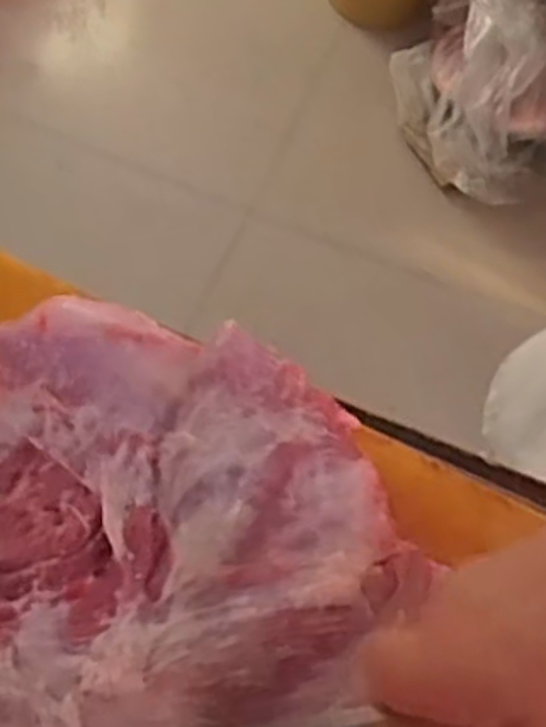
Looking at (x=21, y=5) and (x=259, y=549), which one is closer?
(x=259, y=549)

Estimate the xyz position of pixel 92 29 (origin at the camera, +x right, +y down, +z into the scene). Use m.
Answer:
(-0.335, -0.616, 1.721)

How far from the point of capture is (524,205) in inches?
63.13

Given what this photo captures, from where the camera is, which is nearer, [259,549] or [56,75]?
[259,549]

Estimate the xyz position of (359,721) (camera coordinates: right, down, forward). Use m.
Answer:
(0.030, 0.120, 0.343)

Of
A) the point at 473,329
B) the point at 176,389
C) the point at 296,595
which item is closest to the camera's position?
the point at 296,595

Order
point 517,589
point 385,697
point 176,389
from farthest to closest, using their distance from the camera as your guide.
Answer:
point 176,389 → point 385,697 → point 517,589

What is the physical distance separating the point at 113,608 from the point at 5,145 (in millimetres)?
1348

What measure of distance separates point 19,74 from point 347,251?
67.7 centimetres

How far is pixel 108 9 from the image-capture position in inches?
69.02

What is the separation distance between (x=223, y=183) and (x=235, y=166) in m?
0.05

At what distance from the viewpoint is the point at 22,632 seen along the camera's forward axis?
38.5 cm

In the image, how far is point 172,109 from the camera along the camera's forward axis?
1.75 meters

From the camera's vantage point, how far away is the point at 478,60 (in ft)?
4.88

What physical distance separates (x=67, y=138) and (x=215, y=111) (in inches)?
11.70

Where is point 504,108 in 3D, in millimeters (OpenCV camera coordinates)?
(356, -391, 1437)

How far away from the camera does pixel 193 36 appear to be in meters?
1.84

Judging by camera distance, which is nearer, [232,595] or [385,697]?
[385,697]

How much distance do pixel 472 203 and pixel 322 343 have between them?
371 mm

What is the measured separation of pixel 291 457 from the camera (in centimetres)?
42.3

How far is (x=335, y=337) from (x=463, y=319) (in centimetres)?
21.4

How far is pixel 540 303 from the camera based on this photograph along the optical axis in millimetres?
1564

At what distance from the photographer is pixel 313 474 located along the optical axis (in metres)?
0.42
